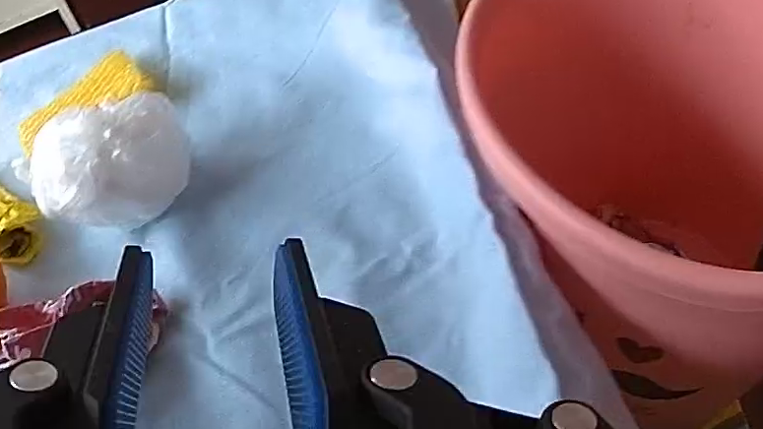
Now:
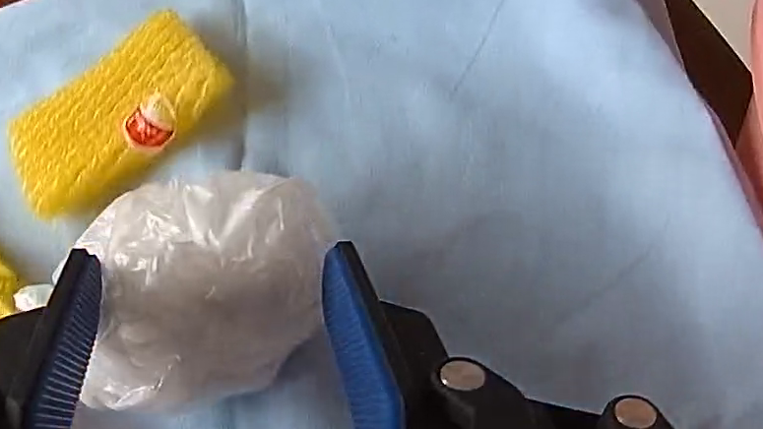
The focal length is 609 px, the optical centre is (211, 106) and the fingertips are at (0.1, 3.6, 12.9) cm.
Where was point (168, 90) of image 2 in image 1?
[118, 100]
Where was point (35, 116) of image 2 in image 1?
[36, 118]
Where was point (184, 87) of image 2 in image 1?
[128, 98]
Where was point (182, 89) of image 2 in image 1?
[126, 99]
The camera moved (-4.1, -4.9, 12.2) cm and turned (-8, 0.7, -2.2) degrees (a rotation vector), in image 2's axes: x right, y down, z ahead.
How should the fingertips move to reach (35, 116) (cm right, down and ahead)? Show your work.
Same point in image 1: (36, 118)
Lens distortion: small
With the camera's turn undone = (36, 118) rotated by (8, -0.7, 2.2) degrees = (28, 26)
Shift in y = 26 − 116 = -90 px
Pixels from centre = 26 − 106 = -80 px
Depth = (focal length × move down − pixels from centre × move ahead) ÷ shift = (609 × (-4.9) − (-80) × 12.2) ÷ (-90) = (-2984.1 − (-976)) ÷ (-90) = -2008.1 ÷ (-90) = 22.3 cm
Right of the camera ≈ -6.6 cm
Down from the camera ≈ 0.4 cm
Offset = (right, down, depth) − fingertips = (-6.6, 0.4, 22.3) − (0.1, 3.6, 12.9) = (-6.7, -3.2, 9.4) cm
Is that point where the fingertips would close? no
